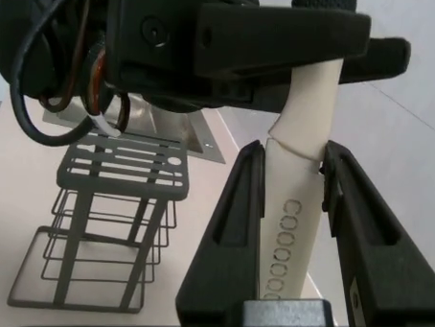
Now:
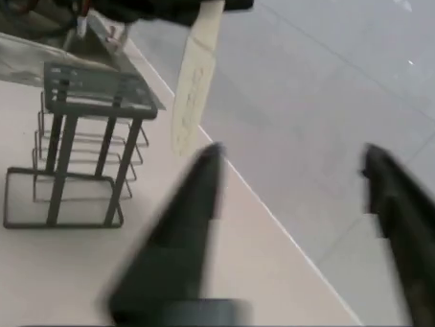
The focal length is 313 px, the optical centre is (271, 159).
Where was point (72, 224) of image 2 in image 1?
[82, 306]
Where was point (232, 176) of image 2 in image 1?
hidden
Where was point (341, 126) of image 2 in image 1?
[428, 215]
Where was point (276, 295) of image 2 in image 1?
out of view
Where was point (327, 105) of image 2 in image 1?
[410, 185]
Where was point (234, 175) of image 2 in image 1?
hidden
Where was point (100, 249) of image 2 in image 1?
out of view
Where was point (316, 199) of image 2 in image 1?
hidden
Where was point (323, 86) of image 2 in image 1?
[407, 161]
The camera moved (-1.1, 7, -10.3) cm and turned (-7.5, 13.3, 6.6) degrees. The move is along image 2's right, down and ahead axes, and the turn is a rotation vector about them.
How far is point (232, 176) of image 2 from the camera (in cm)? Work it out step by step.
Same point in image 1: hidden, so can't triangulate
Estimated depth ≈ 70.2 cm
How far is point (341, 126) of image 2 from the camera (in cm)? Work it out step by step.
Same point in image 1: (428, 215)
Lens distortion: small
With the camera's turn undone = (428, 215) rotated by (7.5, -13.3, -6.6) degrees = (347, 158)
Parallax in y = 158 − 126 = 32 px
Pixels from centre = 158 − 159 = -1 px
Depth = (focal length × move down − pixels from centre × move ahead) ÷ parallax = (313 × 7 − (-1) × (-10.3)) ÷ 32 = (2191 − 10.3) ÷ 32 = 2180.7 ÷ 32 = 68.1 cm
